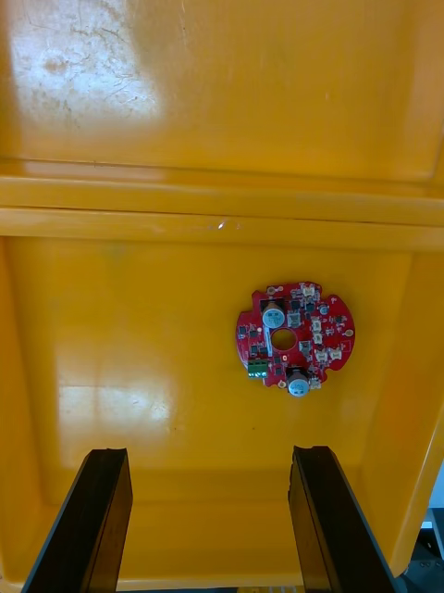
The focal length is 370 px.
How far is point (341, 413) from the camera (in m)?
0.321
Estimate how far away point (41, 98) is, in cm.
22.4
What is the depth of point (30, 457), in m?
0.311
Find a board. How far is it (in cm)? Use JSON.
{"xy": [293, 339], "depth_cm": 28.7}
